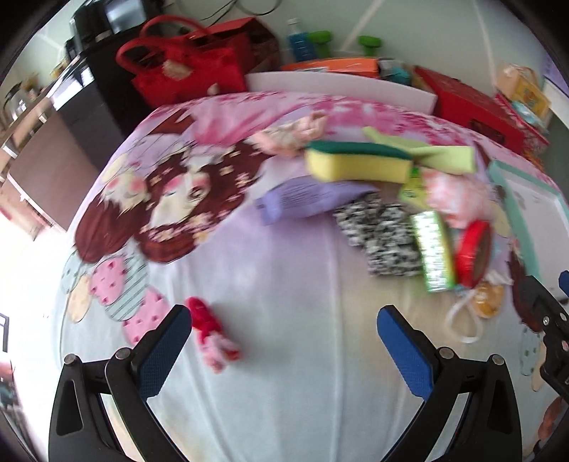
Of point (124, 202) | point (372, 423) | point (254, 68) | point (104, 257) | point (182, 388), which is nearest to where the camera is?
point (372, 423)

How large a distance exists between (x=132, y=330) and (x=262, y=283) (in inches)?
5.70

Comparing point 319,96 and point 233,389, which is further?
point 319,96

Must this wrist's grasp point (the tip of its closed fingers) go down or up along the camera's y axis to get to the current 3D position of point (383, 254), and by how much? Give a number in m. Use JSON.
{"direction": "up", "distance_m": 0.027}

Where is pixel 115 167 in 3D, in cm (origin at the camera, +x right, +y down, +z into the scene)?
(-28.1, -12.9, 26.8)

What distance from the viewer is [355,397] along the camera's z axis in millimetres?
128

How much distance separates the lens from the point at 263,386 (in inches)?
5.50

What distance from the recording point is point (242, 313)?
0.169 meters

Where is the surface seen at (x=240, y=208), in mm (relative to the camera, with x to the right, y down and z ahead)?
(-44, -37, 220)

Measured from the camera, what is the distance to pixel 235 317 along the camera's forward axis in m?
0.167

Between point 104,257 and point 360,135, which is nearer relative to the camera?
point 104,257

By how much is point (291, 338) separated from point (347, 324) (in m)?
0.044

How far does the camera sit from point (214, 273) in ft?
0.618

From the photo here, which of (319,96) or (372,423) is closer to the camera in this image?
(372,423)

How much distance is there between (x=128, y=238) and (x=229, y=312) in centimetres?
16.5

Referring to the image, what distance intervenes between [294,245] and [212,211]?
0.320ft

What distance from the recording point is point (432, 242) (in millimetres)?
140

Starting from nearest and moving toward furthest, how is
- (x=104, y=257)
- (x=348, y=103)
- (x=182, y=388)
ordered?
(x=182, y=388) → (x=104, y=257) → (x=348, y=103)

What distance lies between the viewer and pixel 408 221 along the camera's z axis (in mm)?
163

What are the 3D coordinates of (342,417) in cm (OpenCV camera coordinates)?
(4.4, 12.9, 12.1)

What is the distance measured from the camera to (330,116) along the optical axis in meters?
0.298

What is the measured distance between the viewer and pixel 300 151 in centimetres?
25.6

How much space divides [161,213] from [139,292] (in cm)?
9.7

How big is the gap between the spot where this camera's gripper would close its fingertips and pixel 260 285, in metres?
0.052

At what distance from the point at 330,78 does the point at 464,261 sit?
16.24 inches

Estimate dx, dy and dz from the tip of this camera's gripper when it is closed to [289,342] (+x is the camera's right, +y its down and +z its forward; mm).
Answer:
(5, 40, 24)

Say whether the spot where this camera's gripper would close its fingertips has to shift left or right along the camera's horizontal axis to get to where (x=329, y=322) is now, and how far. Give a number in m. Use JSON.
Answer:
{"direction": "right", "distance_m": 0.036}
